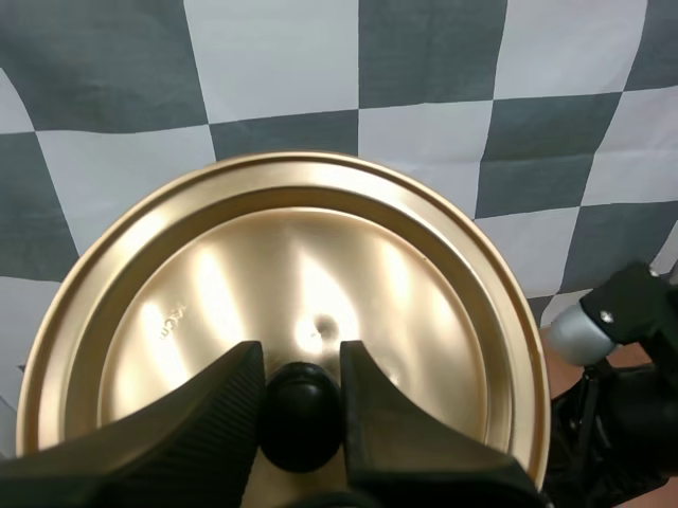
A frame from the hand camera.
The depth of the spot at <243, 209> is 15.6 cm.
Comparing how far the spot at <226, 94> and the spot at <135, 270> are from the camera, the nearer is the spot at <135, 270>.
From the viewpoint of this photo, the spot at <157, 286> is 14.9 cm away.
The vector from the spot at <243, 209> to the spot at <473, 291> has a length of 9.2 cm.
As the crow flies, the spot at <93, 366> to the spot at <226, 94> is 32.4 cm.
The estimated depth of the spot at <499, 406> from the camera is 14.8 cm.
